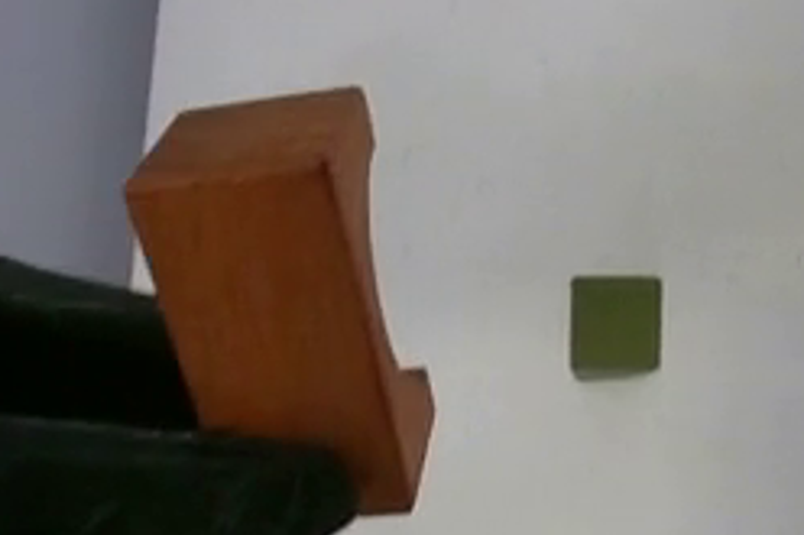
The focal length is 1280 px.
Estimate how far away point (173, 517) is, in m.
0.20
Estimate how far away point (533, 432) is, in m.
0.44
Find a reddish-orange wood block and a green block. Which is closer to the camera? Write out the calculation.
Reddish-orange wood block: at (248, 202), depth ≈ 17.4 cm
Green block: at (614, 309), depth ≈ 39.8 cm
Comparison: 17.4 < 39.8
Closer: reddish-orange wood block
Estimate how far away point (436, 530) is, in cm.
48.3
